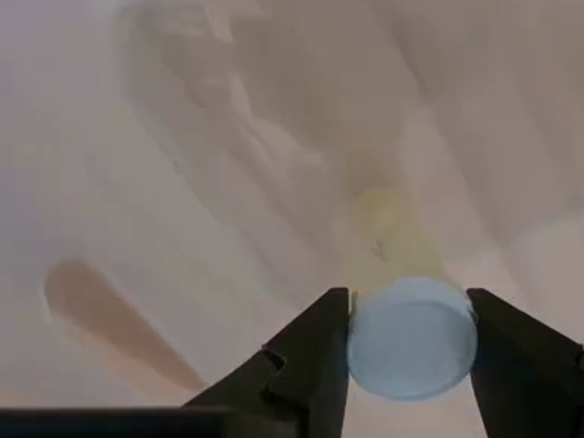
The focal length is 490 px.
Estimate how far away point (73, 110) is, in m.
0.138
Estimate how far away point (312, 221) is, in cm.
16.3
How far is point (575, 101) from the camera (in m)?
0.152
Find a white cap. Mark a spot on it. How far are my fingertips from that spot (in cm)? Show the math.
Where the fingertips would meet: at (414, 307), depth ≈ 10.9 cm
White cap: at (410, 342), depth ≈ 9.6 cm
Forward = object depth - fingertip depth = 9.6 - 10.9 = -1.3 cm
Right of the fingertips ≈ -0.2 cm
Down from the fingertips ≈ 0.5 cm
Total distance = √(forward² + right² + down²) = √((-1.3)² + (-0.2)² + 0.5²) = 1.4 cm
